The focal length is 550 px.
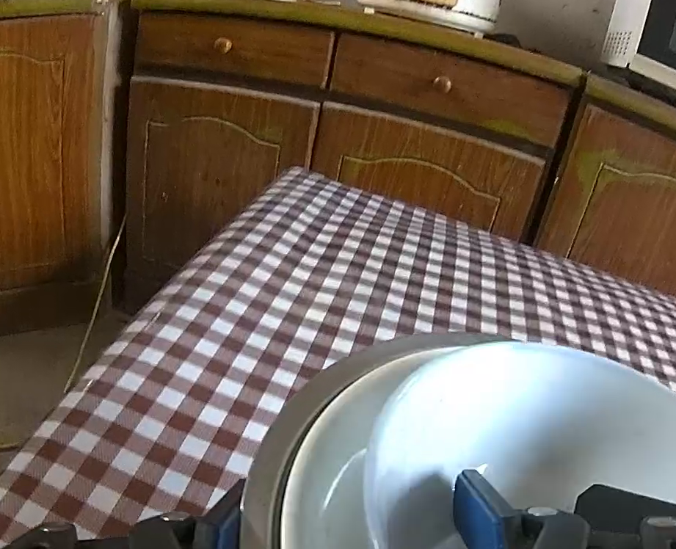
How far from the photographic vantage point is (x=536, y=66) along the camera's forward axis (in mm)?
748

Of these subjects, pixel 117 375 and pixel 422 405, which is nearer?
pixel 422 405

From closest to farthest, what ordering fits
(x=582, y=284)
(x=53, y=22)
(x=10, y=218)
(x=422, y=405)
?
(x=422, y=405) < (x=582, y=284) < (x=53, y=22) < (x=10, y=218)

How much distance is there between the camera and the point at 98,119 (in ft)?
3.044

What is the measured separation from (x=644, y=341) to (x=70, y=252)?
101.8cm

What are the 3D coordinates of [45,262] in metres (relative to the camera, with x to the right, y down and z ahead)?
(-0.595, -0.044, 1.002)

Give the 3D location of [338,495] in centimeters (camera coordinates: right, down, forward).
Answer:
(0.0, 4.8, 11.4)

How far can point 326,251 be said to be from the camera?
57.3 centimetres

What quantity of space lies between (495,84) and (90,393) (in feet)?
2.321

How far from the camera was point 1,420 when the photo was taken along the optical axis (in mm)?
829

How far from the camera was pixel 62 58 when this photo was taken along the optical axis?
32.72 inches

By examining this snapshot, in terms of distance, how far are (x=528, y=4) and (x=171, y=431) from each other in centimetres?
120.3

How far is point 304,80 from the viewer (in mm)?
855

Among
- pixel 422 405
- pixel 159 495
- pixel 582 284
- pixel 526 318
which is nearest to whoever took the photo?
pixel 422 405

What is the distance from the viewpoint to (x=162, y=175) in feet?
3.248

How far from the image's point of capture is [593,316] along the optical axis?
22.24 inches

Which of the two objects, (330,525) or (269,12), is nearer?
(330,525)

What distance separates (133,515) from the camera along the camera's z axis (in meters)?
0.259

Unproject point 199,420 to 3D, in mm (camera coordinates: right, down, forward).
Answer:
(-89, 91, 331)

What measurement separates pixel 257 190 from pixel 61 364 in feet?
1.695

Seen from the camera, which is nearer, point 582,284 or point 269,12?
point 582,284

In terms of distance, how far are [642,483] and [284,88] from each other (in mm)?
837

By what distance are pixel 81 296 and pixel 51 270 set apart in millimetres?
92
